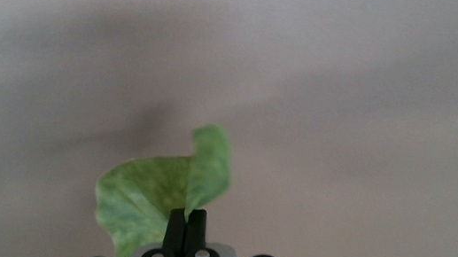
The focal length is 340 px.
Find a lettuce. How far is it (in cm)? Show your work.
Pixel: (160, 193)
Opposite edges: (101, 227), (228, 147)
Size in pixels = sqrt((228 - 101)**2 + (227 - 147)**2) = 150 px
True size ~ 7.8 cm
Depth = focal length * true size / size in pixels = 340 * 7.8 / 150 = 17.7 cm
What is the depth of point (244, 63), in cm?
27.0
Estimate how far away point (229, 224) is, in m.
0.317
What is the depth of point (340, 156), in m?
0.299
